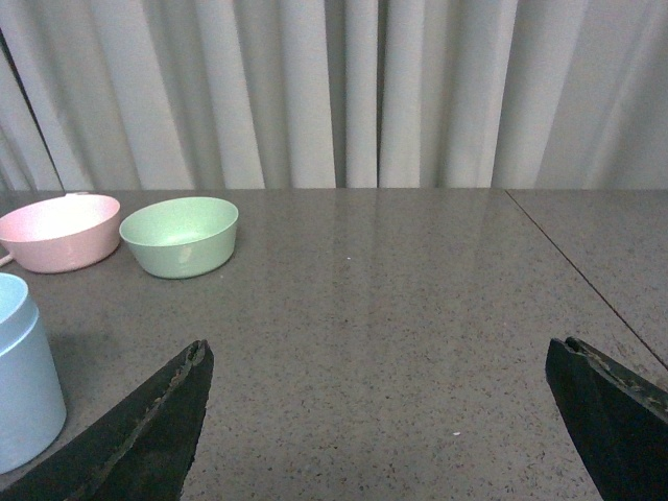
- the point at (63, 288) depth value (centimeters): 39.9
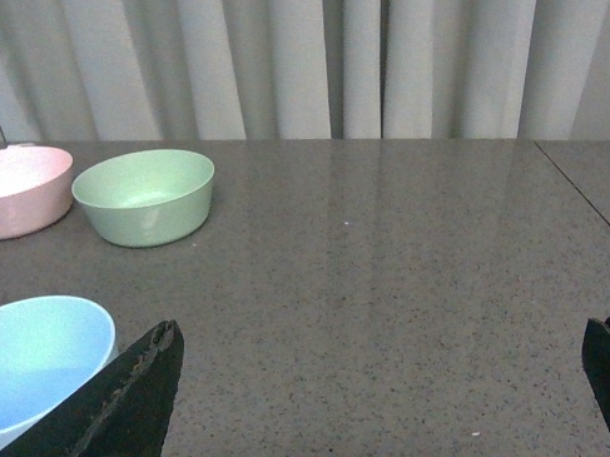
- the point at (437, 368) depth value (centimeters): 29.2
